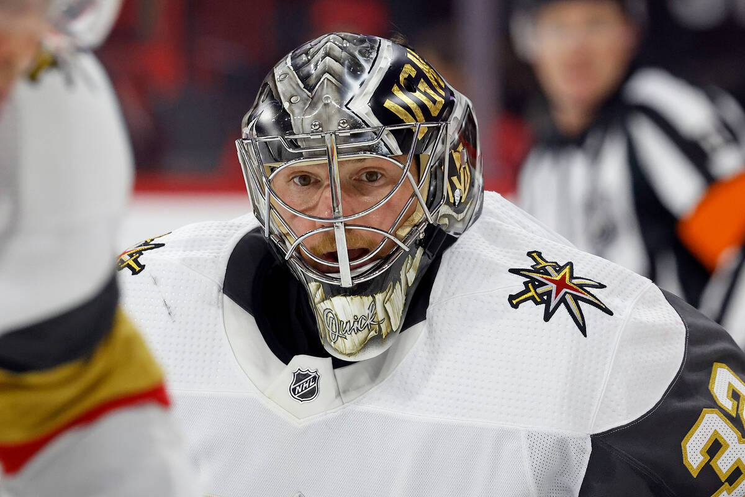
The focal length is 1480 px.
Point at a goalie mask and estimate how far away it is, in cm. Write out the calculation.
Position in the image: (359, 180)
Opposite edges: (354, 35), (365, 357)
Span in pixels = √((365 − 354)² + (357 − 35)²) = 322 px
Actual span ≈ 31.0 cm
Depth = focal length × actual span / span in pixels = 1480 × 31.0 / 322 = 142.5 cm
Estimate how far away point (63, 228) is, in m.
0.955
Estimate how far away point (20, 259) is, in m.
0.948
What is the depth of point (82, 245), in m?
0.962
